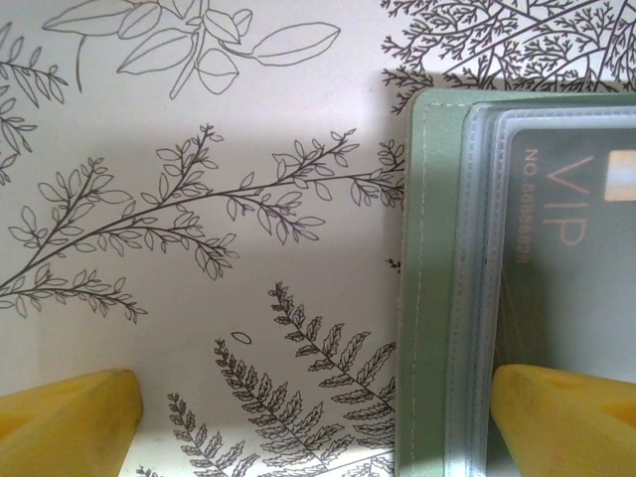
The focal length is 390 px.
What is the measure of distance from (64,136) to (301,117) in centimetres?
5.4

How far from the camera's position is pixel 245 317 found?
94 mm

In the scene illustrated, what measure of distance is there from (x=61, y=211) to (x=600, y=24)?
13.6 centimetres

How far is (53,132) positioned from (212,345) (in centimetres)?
6.1

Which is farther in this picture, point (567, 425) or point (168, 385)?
point (168, 385)

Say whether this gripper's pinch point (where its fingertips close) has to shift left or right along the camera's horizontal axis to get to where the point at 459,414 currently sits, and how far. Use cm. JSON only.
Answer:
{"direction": "right", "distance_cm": 3.2}

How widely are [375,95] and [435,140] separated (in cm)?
1.9

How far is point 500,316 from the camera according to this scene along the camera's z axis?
88mm

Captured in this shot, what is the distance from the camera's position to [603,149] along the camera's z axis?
84 mm

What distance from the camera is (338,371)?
98 millimetres

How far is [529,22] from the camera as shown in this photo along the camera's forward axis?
9.2 cm

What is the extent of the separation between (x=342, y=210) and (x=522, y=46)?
59 millimetres

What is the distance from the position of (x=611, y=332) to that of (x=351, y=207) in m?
0.069

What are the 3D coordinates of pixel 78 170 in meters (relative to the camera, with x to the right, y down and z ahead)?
(-0.055, -0.016, 0.087)

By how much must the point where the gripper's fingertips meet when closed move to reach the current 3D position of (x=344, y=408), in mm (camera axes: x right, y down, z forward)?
(4, 9, 5)

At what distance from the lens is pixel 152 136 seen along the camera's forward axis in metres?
0.088

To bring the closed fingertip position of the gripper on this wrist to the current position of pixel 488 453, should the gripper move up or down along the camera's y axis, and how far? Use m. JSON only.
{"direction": "down", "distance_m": 0.018}

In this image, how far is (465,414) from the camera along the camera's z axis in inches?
3.65

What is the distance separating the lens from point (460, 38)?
91 mm

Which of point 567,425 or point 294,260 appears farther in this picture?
point 294,260

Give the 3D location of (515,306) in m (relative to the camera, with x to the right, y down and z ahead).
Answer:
(0.044, 0.015, 0.088)

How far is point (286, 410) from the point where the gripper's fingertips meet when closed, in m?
0.015

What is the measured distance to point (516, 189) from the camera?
3.29 inches

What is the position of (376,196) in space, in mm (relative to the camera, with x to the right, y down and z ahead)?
(13, -10, 93)
